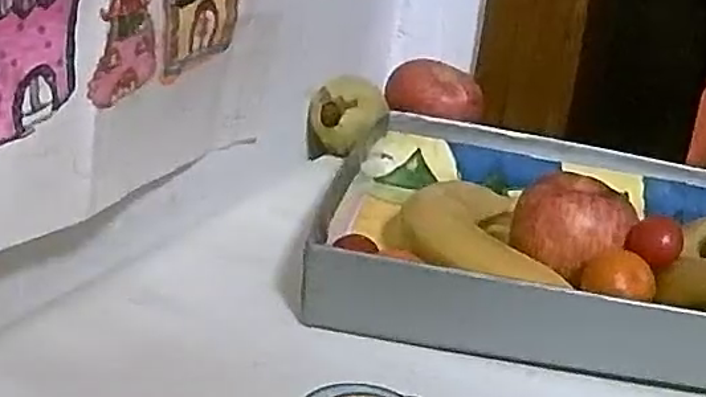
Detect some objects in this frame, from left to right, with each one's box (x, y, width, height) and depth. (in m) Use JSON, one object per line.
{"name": "green fruit", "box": [307, 75, 81, 81], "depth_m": 0.618}
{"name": "red apple", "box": [384, 58, 101, 65], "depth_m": 0.671}
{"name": "yellow banana", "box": [399, 183, 171, 104], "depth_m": 0.463}
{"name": "red apple", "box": [509, 171, 129, 111], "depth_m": 0.435}
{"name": "orange fruit", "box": [576, 247, 80, 53], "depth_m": 0.415}
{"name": "red tomato", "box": [625, 216, 58, 54], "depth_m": 0.428}

